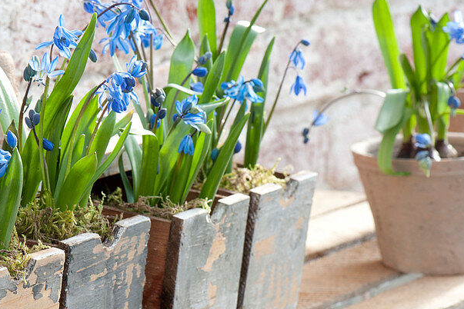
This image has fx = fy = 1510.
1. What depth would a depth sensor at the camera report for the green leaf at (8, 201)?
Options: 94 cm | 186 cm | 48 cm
94 cm
